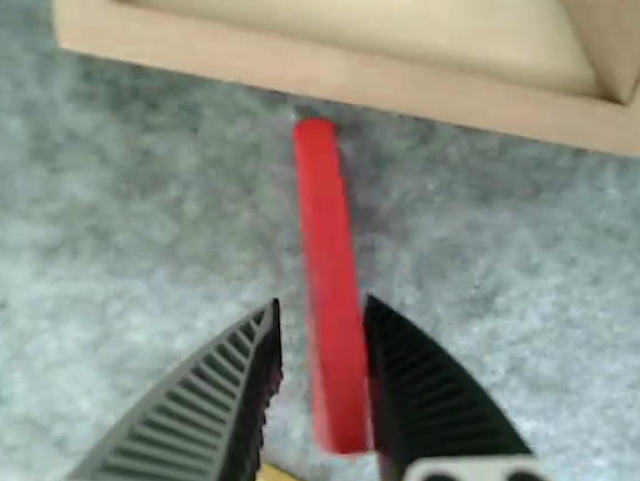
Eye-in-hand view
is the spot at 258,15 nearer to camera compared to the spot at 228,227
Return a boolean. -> True
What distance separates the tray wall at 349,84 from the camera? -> 10.6cm.
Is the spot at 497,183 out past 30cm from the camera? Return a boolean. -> False
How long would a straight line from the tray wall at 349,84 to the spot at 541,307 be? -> 8.1cm.
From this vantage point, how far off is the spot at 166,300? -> 13.8cm.
